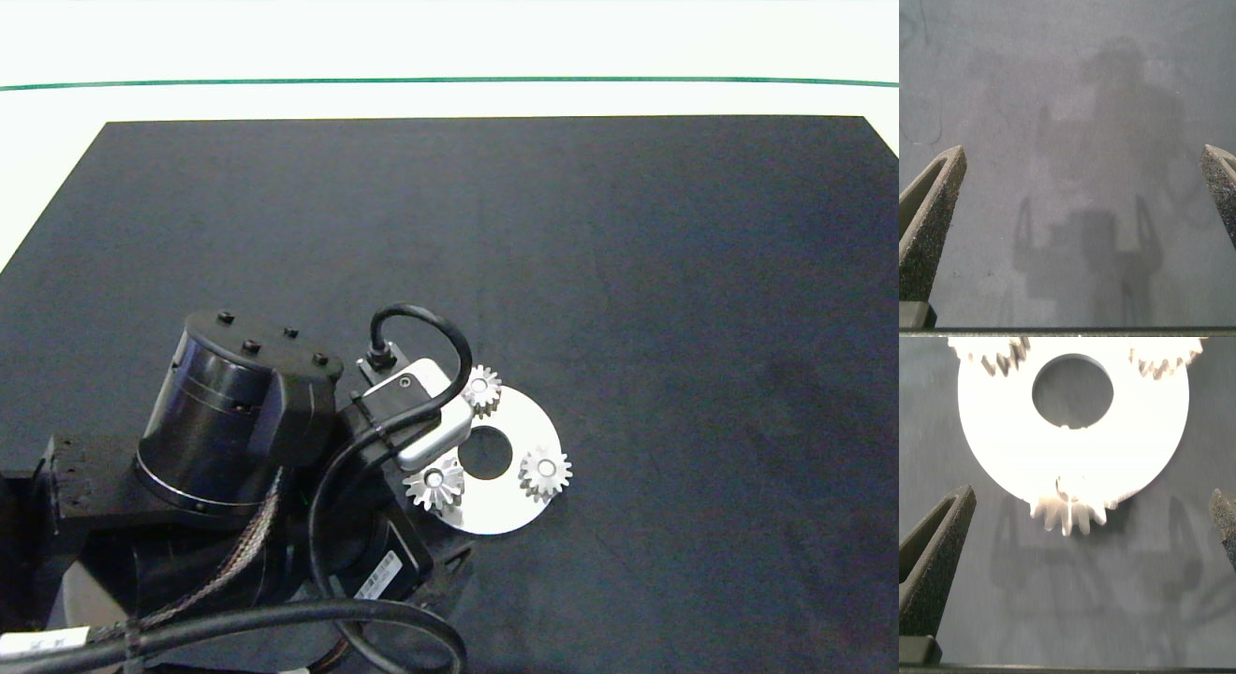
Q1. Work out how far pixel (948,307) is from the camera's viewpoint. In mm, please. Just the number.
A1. 275

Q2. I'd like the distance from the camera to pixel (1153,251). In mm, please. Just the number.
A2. 276

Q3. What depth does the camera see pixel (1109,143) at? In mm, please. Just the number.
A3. 291

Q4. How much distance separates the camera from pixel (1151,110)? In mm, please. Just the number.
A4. 294

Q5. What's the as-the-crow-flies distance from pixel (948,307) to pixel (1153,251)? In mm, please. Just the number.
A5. 194

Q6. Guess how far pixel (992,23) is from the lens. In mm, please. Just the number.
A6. 312

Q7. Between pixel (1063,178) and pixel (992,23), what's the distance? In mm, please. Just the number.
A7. 177

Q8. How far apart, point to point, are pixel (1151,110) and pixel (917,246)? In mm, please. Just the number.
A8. 257

